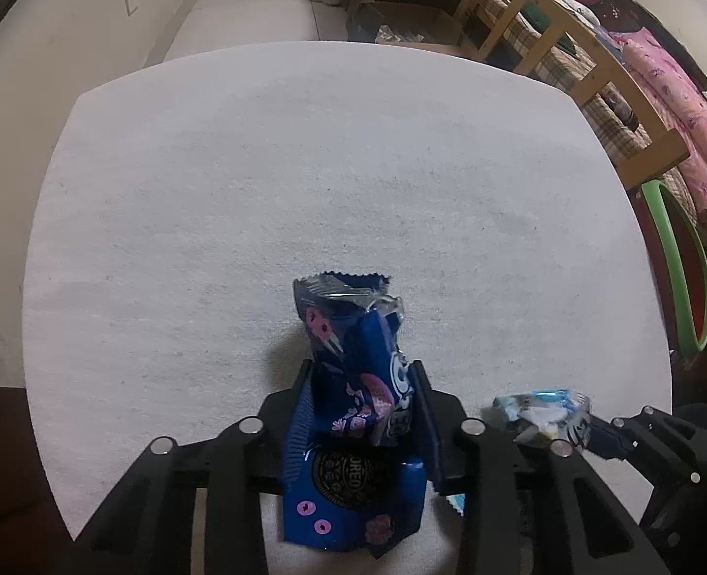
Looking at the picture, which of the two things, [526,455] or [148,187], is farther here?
[148,187]

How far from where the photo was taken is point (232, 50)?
0.539 feet

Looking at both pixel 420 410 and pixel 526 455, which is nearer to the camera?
pixel 526 455

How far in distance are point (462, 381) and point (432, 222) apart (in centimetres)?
8.3

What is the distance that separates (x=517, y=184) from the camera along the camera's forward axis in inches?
7.01

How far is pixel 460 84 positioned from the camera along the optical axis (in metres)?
0.197

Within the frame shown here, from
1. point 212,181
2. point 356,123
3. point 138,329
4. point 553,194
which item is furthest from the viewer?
point 553,194

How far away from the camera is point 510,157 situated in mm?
184

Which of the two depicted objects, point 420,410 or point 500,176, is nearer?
point 420,410

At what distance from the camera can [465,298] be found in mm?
147

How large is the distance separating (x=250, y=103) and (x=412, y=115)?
10.4 centimetres

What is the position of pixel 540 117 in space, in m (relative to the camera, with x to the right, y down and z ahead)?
(0.176, -0.165, 0.214)

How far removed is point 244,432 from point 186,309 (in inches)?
2.83

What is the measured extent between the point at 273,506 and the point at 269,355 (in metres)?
0.069

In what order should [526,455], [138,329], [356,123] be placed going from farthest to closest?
[356,123]
[138,329]
[526,455]

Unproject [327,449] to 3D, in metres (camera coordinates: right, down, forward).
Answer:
(-0.010, 0.059, 0.100)

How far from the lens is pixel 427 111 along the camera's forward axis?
0.584 feet

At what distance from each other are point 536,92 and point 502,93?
7.1cm

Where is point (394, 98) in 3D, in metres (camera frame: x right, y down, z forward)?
(0.026, -0.128, 0.175)

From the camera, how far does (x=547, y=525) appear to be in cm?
4.3

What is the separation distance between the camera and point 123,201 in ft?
0.408

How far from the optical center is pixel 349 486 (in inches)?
3.83

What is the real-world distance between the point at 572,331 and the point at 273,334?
17.8cm
